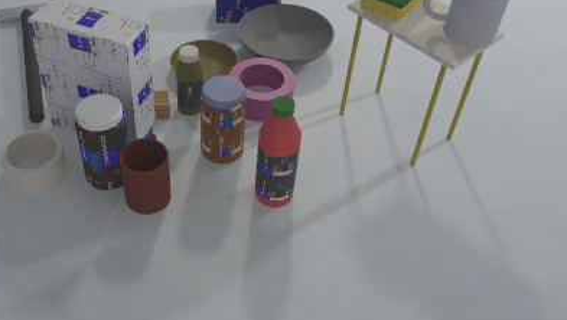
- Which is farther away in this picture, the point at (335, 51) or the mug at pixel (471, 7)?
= point at (335, 51)
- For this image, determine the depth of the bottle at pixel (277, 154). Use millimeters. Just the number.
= 877
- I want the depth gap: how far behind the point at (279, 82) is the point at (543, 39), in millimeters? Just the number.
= 183
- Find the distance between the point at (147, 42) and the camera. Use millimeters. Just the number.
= 920
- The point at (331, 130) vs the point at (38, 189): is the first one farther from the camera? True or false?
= True.
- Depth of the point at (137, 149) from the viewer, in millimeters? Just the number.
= 916
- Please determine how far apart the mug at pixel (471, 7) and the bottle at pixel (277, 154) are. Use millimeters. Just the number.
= 314
